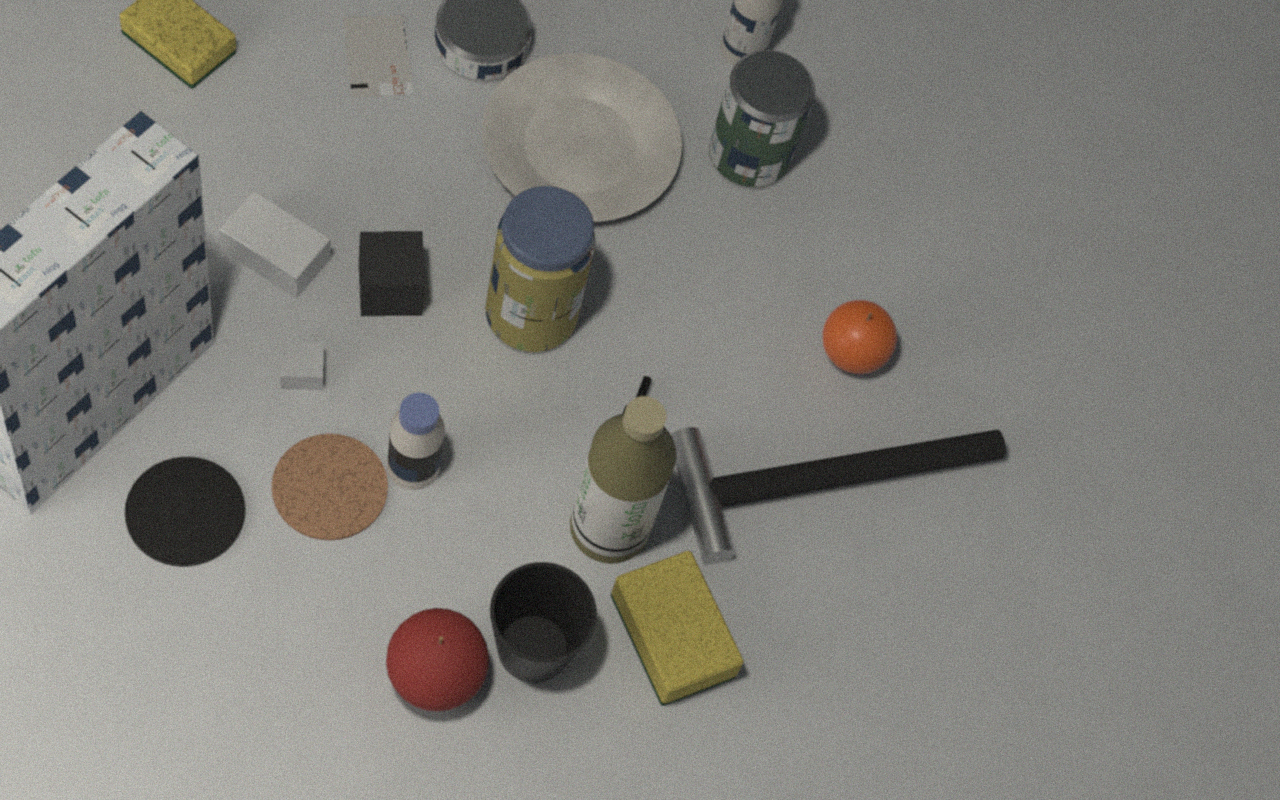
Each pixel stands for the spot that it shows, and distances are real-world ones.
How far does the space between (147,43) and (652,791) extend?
77.4 cm

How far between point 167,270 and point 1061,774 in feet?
2.580

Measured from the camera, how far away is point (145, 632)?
5.250 feet

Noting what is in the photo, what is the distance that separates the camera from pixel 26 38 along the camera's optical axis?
1.825 metres

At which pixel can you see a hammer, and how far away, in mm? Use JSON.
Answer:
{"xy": [807, 477], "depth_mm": 1712}

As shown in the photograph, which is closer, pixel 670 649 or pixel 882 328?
pixel 670 649

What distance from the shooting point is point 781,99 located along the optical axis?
5.819 feet

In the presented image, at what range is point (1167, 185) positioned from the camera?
1.928 meters

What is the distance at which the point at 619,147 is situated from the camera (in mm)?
1856

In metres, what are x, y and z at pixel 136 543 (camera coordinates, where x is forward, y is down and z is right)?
(1.627, 0.110, -0.388)

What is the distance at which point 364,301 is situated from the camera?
1.727m

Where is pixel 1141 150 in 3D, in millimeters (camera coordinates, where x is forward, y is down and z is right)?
(1942, -229, 461)

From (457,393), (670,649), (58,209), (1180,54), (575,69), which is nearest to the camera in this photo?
(58,209)

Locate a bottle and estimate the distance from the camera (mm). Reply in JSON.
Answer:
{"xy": [415, 442], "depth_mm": 1616}

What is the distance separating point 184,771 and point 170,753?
0.017 m

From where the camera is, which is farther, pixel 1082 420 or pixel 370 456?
pixel 1082 420

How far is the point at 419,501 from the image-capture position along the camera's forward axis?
1681 mm

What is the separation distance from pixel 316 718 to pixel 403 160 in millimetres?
505

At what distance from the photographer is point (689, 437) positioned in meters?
1.711
